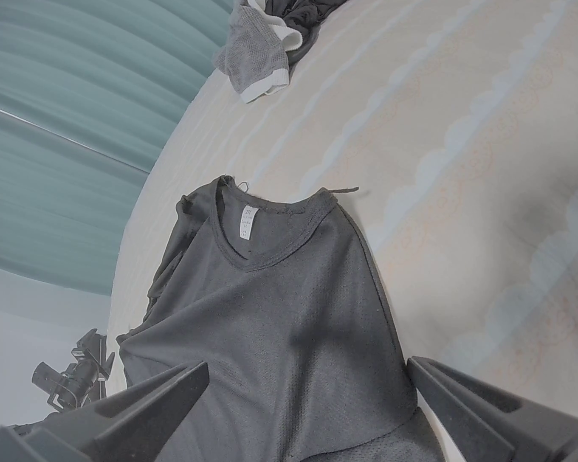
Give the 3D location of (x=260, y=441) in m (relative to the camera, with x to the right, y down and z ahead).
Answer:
(-0.021, 0.141, 0.109)

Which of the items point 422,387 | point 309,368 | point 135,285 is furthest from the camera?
point 135,285

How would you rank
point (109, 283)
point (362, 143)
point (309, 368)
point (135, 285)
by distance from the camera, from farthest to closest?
point (109, 283) → point (135, 285) → point (362, 143) → point (309, 368)

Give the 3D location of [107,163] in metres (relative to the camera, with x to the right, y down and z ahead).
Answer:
(-1.317, -0.515, 1.316)

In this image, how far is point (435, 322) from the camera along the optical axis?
83mm

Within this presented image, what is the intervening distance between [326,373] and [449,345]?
0.064m

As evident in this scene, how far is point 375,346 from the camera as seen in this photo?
93mm

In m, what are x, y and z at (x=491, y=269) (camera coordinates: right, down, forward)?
(0.089, 0.015, 0.073)

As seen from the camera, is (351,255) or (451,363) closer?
(451,363)

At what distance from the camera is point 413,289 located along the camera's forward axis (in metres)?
0.096

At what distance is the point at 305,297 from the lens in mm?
131

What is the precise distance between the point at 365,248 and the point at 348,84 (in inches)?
6.46

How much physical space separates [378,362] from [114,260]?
8.262ft

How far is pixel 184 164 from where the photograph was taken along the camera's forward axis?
0.505 metres

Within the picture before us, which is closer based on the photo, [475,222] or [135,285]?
[475,222]

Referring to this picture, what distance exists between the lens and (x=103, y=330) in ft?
5.791

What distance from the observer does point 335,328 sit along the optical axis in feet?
0.363

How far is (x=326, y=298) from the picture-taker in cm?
12.2

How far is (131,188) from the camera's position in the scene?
1.522 m

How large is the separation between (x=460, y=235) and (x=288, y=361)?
118mm

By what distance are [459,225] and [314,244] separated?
0.084m

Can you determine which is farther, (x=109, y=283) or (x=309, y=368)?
(x=109, y=283)

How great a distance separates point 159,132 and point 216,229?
1558mm
